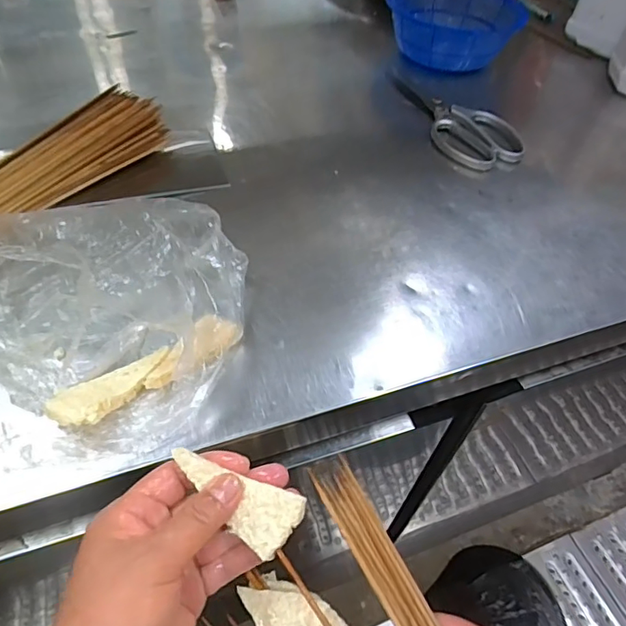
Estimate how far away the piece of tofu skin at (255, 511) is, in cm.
26.8
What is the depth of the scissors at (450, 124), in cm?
59.3
